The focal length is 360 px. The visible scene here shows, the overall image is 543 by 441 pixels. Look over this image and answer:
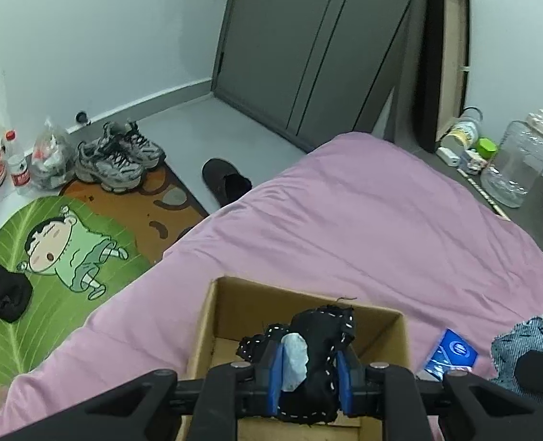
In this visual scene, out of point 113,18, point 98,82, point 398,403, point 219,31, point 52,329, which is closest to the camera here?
point 398,403

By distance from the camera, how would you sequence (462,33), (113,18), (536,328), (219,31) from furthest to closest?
(219,31) → (113,18) → (462,33) → (536,328)

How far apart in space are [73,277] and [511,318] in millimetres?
933

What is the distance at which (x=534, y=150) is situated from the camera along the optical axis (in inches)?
22.58

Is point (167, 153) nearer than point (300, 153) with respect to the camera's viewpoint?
Yes

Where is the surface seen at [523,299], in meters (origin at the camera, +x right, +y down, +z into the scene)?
(0.369, 0.108, 0.421)

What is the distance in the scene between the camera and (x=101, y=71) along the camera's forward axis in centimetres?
107.5

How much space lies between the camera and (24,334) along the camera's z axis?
66.9cm

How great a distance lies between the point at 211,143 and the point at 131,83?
399 millimetres

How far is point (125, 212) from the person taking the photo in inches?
38.91

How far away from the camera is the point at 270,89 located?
1.389 m

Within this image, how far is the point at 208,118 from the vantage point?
1439 millimetres

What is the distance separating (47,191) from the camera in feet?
3.213

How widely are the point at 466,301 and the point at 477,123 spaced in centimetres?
59.4

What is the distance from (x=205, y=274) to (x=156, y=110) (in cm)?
120.8

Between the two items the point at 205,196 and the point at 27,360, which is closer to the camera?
the point at 27,360

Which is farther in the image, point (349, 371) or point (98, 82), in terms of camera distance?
point (98, 82)

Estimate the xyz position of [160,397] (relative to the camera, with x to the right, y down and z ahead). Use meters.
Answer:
(-0.031, 0.045, 0.083)

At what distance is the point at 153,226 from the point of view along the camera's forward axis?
38.63 inches

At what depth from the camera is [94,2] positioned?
87.6 cm

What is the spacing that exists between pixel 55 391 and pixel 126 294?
0.125 meters

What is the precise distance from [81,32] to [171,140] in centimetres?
54.4

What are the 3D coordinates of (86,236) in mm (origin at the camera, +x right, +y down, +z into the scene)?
(-516, 29, 902)
